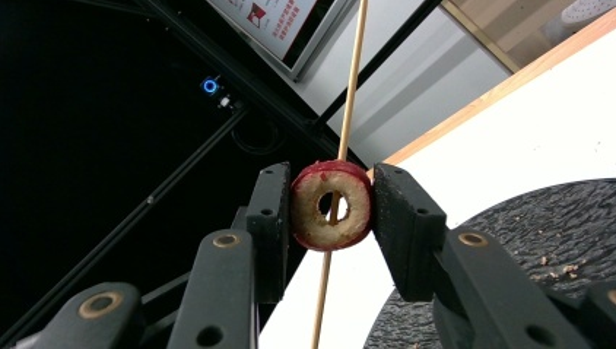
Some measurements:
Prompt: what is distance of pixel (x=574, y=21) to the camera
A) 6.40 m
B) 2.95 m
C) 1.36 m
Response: C

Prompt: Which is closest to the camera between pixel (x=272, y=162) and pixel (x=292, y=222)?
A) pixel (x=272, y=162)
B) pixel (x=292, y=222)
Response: B

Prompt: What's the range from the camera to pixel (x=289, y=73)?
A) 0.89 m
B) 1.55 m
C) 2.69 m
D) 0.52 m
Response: B

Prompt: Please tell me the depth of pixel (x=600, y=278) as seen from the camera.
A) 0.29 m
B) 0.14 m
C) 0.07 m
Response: B

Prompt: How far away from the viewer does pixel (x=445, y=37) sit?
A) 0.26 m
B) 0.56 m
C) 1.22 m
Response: C

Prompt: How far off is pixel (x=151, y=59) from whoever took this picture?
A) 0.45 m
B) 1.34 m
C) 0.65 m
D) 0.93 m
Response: B

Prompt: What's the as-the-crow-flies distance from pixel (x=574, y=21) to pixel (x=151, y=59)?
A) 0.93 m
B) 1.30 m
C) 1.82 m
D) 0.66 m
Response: C

